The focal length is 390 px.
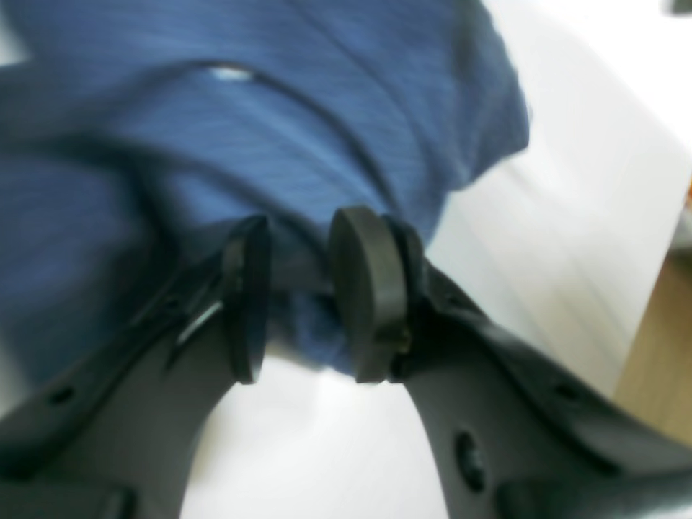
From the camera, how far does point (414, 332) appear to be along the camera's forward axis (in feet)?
0.292

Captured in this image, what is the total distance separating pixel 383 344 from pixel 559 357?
0.186 metres

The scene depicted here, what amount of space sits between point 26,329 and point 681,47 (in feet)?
1.541

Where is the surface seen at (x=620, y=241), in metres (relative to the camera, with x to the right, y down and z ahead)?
(0.178, -0.011, 0.266)

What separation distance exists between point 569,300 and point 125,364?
0.804 feet

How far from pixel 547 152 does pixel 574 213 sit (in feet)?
0.136

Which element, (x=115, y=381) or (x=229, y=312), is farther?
(x=229, y=312)

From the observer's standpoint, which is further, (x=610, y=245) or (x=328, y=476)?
(x=610, y=245)

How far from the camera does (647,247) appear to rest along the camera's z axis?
0.904 feet

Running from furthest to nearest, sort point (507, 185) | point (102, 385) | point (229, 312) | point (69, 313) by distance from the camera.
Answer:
1. point (507, 185)
2. point (69, 313)
3. point (229, 312)
4. point (102, 385)

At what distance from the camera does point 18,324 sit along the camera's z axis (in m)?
0.124

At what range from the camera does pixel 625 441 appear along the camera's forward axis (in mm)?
52

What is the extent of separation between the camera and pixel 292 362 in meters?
0.176

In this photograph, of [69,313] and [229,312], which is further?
[69,313]

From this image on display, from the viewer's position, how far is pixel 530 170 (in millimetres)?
246

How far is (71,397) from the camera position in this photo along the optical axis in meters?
0.056

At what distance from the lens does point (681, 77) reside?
1.052 feet

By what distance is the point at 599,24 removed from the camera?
0.294 meters

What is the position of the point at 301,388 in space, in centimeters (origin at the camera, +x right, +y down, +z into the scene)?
(-2.0, 5.8, 17.5)

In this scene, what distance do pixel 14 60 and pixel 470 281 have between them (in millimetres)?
234

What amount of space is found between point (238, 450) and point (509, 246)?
17.8 centimetres

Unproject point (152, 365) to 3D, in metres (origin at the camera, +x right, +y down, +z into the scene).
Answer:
(-0.034, 0.019, 0.067)

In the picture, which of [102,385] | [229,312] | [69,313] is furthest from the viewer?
[69,313]
